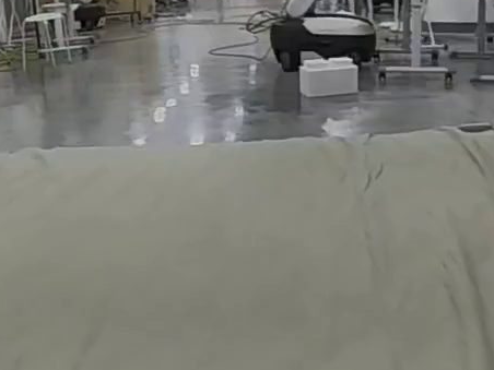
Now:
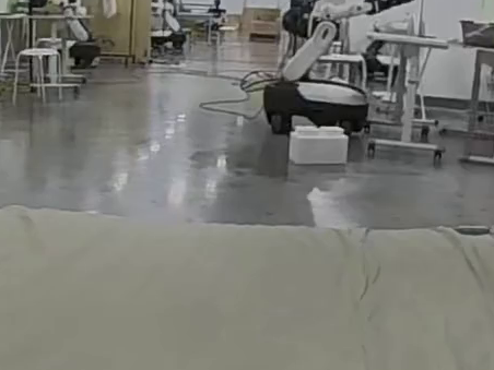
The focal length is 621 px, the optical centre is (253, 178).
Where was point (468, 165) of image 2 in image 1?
[479, 84]
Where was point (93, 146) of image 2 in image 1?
[108, 102]
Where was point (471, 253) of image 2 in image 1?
[473, 146]
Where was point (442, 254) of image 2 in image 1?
[444, 150]
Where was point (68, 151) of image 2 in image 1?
[83, 109]
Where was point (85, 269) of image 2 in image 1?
[97, 192]
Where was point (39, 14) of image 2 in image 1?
out of view
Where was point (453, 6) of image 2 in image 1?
out of view
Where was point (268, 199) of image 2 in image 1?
[283, 133]
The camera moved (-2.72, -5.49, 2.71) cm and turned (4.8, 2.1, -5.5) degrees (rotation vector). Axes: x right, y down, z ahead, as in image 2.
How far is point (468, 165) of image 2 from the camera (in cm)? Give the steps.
Same point in image 1: (479, 84)
Lens distortion: too large to triangulate
Depth by eye: about 363.8 cm
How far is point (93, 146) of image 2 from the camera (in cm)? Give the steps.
Same point in image 1: (108, 102)
Lens distortion: small
Corrected for the turn = (108, 102) rotated by (-4.8, -2.1, 5.5) degrees = (91, 139)
Shift in y = 139 - 146 = -7 px, too small to triangulate
Depth by eye: about 381.0 cm
